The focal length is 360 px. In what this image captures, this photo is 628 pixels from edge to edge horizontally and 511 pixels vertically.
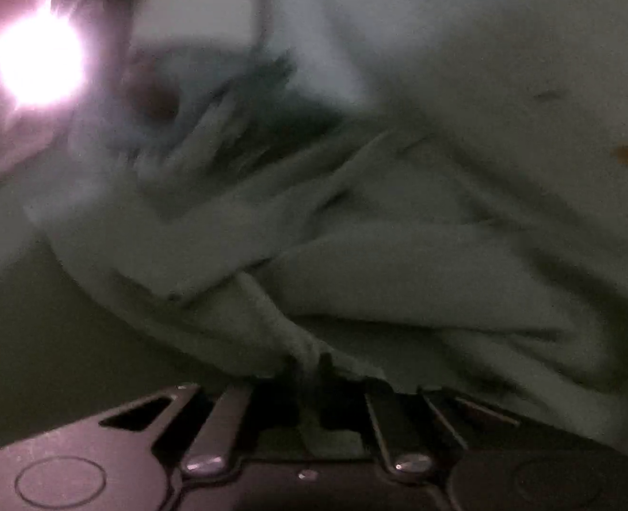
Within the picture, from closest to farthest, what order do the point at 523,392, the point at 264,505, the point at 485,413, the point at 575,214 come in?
the point at 264,505
the point at 485,413
the point at 523,392
the point at 575,214

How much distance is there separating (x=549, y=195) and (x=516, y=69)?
0.157m

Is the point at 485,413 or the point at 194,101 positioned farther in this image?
the point at 194,101

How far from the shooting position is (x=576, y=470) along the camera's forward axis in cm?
4.1

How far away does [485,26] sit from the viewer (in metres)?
0.335

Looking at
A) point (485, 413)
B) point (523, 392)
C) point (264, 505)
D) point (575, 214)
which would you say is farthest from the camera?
point (575, 214)

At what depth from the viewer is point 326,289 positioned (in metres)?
0.211

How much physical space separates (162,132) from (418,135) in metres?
0.343

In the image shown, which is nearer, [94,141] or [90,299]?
[90,299]

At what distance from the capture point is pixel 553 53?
28.2cm

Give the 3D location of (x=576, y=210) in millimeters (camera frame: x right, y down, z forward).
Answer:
(289, -54, 311)

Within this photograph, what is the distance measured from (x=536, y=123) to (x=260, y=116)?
0.336 m

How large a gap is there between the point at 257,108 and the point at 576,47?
15.53 inches

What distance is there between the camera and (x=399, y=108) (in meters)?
0.499

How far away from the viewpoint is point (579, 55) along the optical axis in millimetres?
258

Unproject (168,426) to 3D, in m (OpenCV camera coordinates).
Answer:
(-0.031, 0.036, 0.064)

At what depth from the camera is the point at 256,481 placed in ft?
0.162

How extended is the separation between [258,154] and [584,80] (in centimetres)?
39.5

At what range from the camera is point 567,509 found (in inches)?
1.29

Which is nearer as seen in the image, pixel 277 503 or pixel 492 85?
pixel 277 503

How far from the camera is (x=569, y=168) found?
312 mm

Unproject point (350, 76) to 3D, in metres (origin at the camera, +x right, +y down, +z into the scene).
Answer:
(0.063, -0.309, 0.552)
